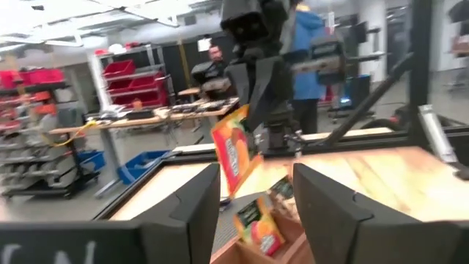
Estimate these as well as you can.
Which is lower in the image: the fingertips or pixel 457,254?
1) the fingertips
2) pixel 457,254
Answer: 2)
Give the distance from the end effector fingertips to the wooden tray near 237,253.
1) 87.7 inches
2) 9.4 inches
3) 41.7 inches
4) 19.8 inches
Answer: 2)
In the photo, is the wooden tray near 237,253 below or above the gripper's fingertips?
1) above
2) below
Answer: 2)
